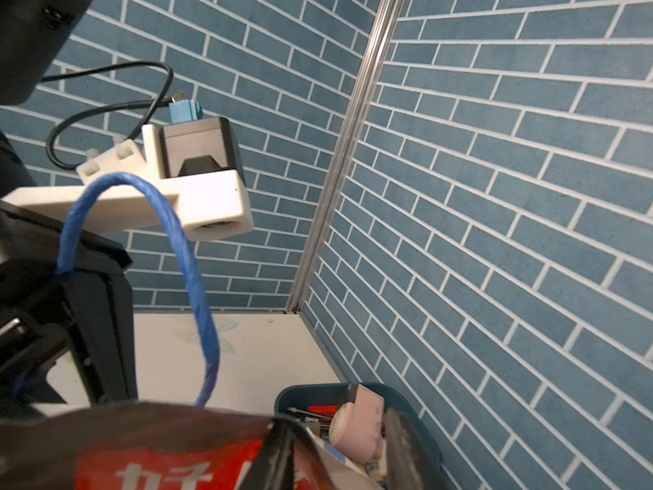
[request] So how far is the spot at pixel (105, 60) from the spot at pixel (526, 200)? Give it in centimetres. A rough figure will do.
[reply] 67 cm.
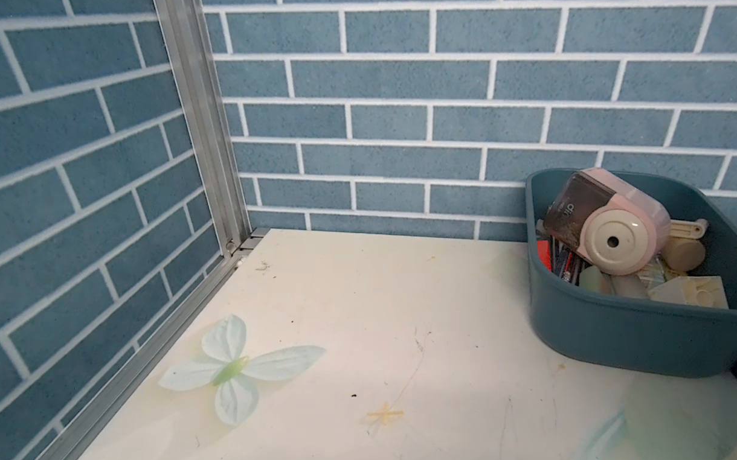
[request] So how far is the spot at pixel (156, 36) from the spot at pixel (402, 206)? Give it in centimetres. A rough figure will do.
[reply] 30 cm.
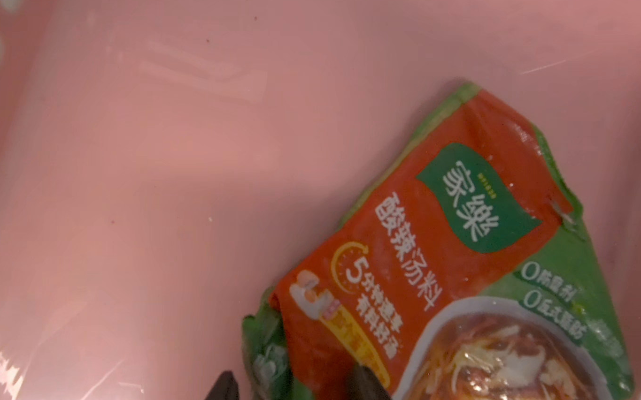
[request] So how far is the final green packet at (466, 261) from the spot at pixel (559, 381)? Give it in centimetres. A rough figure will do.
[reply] 6 cm.
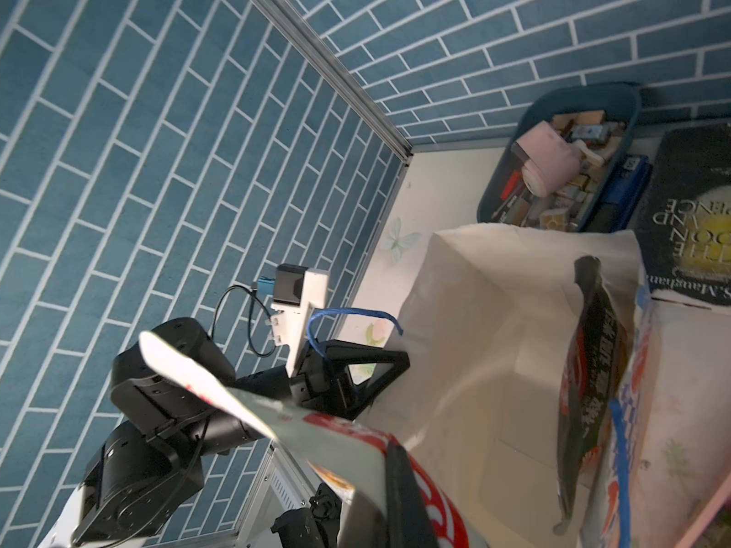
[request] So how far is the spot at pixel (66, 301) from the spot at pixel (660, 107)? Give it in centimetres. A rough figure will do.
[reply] 92 cm.
